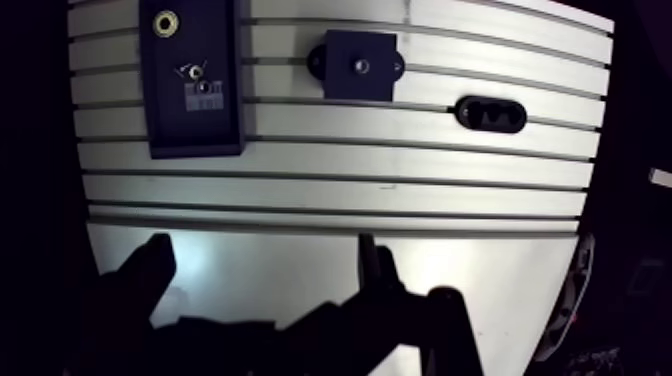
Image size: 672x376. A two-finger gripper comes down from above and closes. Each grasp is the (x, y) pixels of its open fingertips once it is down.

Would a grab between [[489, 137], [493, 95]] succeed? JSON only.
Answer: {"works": true}

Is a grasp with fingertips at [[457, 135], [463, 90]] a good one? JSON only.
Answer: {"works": false, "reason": "slips"}

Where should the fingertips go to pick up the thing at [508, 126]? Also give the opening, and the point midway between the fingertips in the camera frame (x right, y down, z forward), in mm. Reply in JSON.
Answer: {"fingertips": [[489, 138], [495, 94]], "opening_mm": 60, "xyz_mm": [212, -108, 466]}

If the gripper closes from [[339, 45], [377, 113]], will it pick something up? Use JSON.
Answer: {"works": false, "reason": "finger_hits_object"}

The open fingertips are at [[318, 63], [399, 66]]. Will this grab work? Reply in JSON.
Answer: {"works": true}

